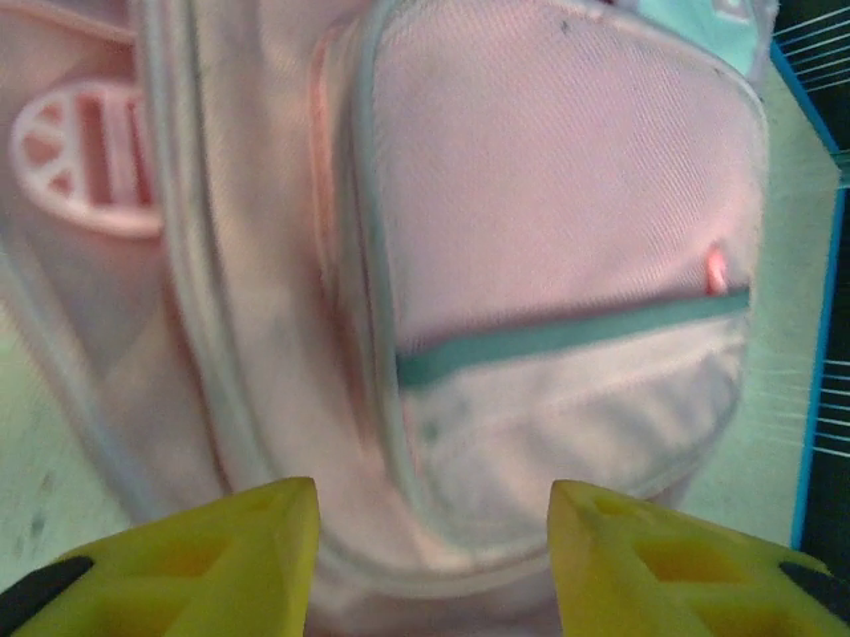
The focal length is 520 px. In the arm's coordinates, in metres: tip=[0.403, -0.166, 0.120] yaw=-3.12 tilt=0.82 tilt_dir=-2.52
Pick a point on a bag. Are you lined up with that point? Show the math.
Bag: at (446, 284)
Where the gripper would land if it went straight down: (337, 462)
Offset right in the picture ~ 0.033 m
Offset up in the picture ~ 0.040 m
Picture right, in the arm's axes = (cos(yaw), sin(yaw)) = (cos(-3.12), sin(-3.12)) = (-1.000, -0.022)
Picture up, in the arm's axes = (-sin(yaw), cos(yaw)) = (0.022, -1.000)
Move = offset right * picture right + offset up * picture up = 0.033 * (-1.000, -0.022) + 0.040 * (0.022, -1.000) = (-0.032, -0.041) m
New position = tip + move = (0.403, -0.166) + (-0.032, -0.041) = (0.371, -0.207) m
Distance to move = sqrt((-0.032)**2 + (-0.041)**2) = 0.052 m
Lined up (within 0.02 m)? 0.052 >= 0.02, so no
